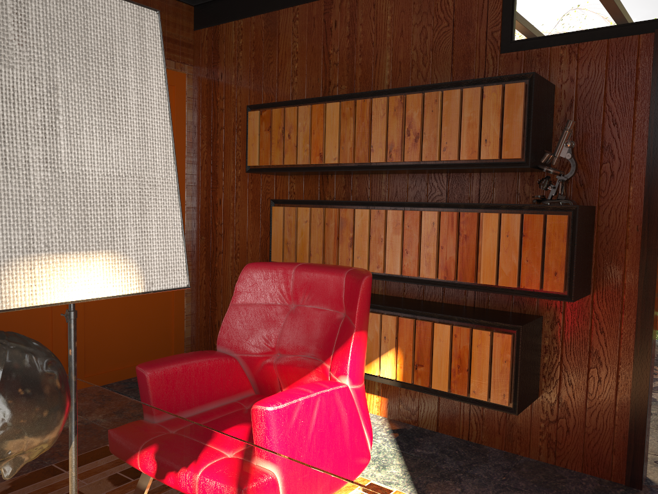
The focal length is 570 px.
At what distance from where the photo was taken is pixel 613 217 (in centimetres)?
246

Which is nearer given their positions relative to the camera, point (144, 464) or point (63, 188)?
point (63, 188)

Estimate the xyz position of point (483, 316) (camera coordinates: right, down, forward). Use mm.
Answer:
(709, 317, 2614)

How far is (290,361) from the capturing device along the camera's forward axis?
2109 millimetres

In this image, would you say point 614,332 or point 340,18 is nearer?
point 614,332

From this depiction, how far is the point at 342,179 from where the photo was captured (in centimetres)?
330

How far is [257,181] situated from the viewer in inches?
146

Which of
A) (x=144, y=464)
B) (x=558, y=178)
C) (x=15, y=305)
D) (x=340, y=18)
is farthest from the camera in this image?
(x=340, y=18)

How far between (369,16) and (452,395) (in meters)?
2.05

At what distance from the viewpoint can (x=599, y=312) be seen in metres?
2.51

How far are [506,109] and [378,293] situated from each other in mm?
1244

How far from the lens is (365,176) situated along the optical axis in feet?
10.5

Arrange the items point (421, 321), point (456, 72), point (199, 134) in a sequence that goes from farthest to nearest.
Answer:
point (199, 134), point (456, 72), point (421, 321)

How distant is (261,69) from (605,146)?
6.99 feet

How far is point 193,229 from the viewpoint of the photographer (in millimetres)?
4099

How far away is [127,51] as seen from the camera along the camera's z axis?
531 millimetres

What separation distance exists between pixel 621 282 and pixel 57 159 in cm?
248

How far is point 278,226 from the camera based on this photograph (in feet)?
10.5

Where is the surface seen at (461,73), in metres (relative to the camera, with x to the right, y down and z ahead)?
(0.66, -0.86, 2.84)

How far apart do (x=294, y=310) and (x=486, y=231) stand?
0.92 m

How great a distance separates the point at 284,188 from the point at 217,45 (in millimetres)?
1154

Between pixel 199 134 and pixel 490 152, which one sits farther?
pixel 199 134

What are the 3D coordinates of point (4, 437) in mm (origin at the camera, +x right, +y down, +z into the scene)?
(-311, 183, 546)
